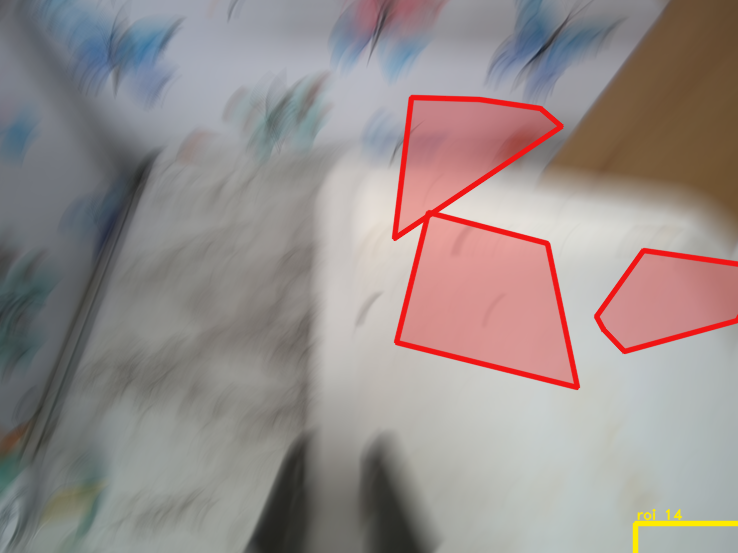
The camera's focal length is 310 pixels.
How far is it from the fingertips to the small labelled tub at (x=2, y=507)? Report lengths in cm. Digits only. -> 30.4
